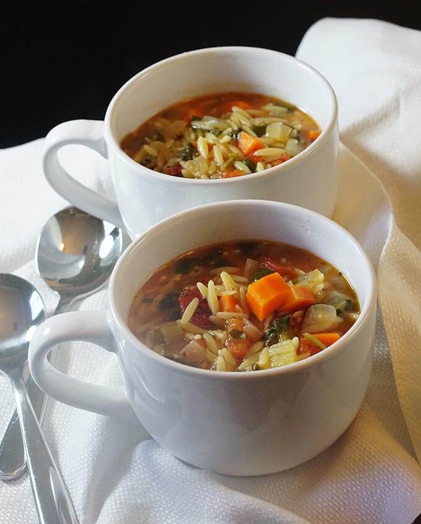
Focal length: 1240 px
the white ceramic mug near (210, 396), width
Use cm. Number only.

10.2

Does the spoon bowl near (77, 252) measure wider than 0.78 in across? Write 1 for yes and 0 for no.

1

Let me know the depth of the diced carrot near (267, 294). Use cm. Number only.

49.2

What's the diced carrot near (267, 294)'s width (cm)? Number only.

1.4

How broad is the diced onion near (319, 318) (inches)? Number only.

0.4

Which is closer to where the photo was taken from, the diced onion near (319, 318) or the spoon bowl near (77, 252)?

diced onion

